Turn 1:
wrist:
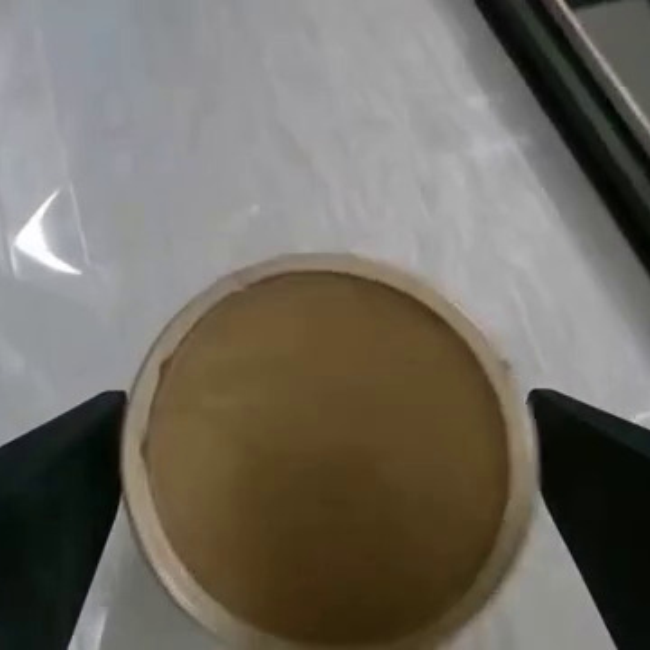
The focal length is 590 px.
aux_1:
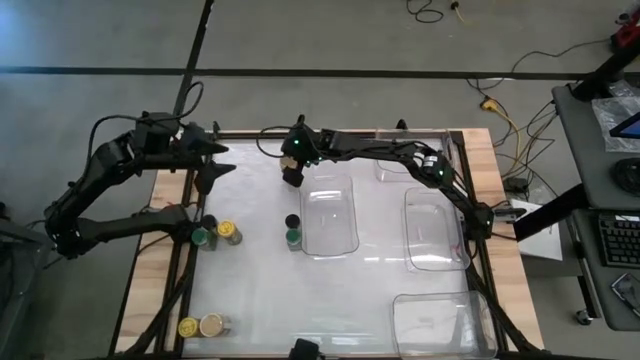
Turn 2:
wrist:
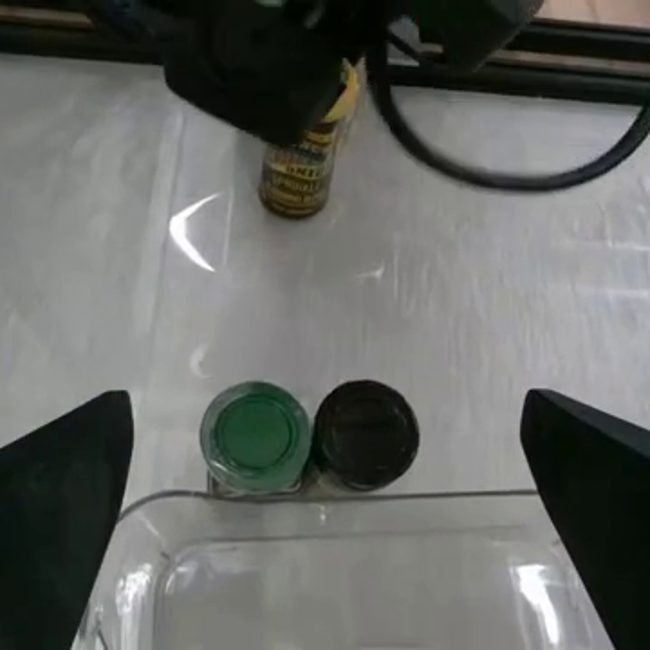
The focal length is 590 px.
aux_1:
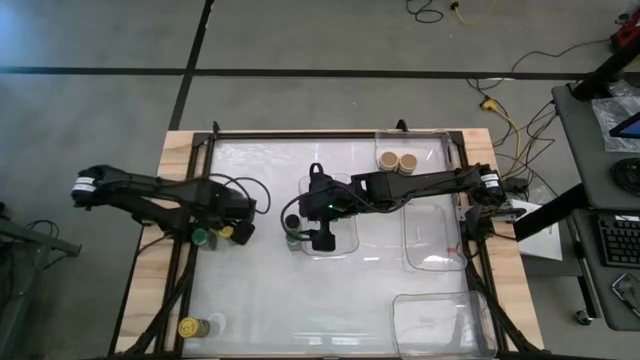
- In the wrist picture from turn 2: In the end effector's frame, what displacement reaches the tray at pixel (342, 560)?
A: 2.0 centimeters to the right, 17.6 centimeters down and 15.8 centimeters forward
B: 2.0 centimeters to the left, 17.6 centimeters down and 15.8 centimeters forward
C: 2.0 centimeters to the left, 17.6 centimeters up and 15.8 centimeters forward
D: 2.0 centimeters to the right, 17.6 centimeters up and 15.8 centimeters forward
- A
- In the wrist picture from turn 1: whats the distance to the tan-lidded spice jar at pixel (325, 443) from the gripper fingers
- 1.4 centimeters
